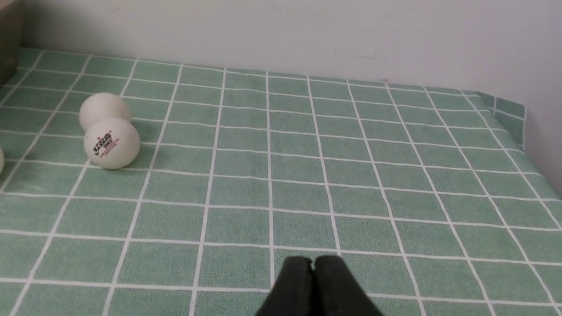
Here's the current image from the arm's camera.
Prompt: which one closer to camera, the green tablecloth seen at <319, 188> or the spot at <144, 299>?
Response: The spot at <144, 299>.

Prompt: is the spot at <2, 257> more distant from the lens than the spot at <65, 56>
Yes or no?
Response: No.

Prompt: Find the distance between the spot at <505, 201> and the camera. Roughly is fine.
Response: 42 cm.

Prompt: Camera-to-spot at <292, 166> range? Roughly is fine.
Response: 42 cm.

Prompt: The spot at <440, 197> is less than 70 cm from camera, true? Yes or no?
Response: Yes.

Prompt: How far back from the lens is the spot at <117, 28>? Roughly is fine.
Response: 54 cm.

